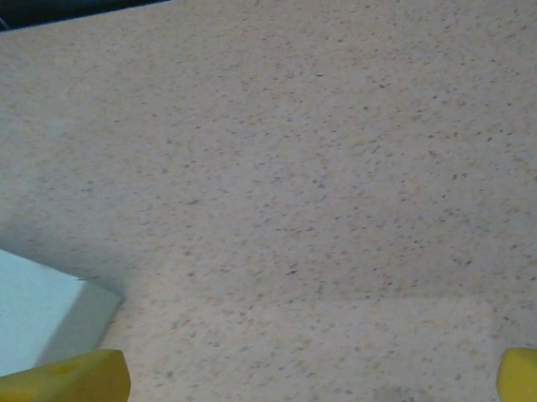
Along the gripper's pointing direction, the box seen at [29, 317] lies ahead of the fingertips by 115 mm.
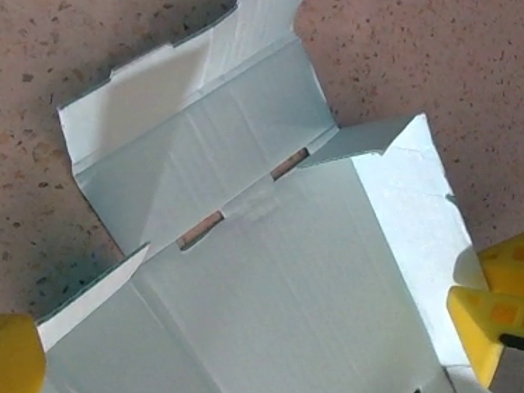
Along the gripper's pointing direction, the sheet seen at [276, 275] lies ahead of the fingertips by 110 mm.
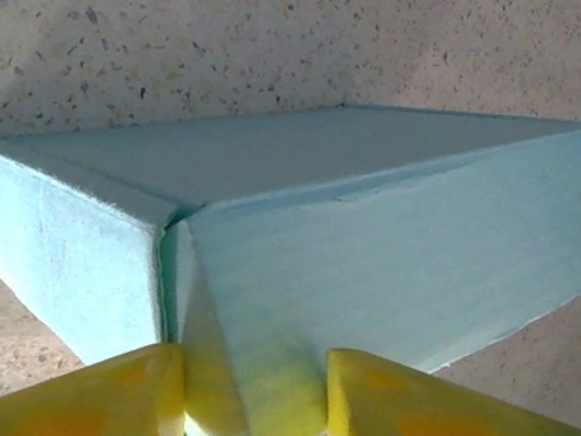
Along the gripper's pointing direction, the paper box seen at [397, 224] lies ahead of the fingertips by 28 mm.
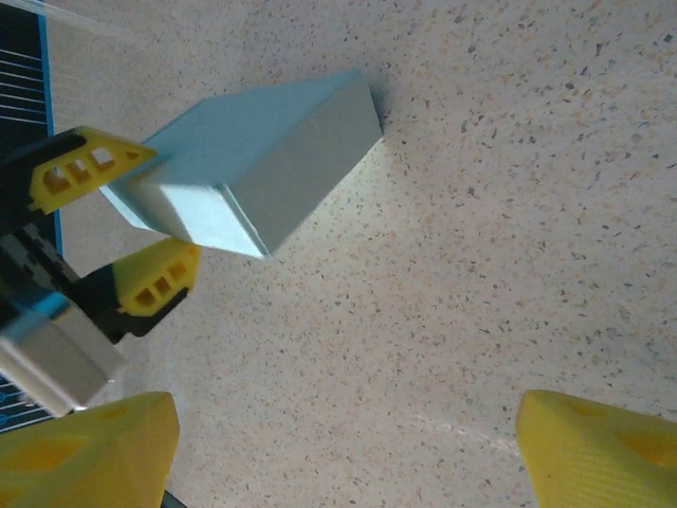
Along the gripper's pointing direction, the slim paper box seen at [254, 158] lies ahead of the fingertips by 107 mm.
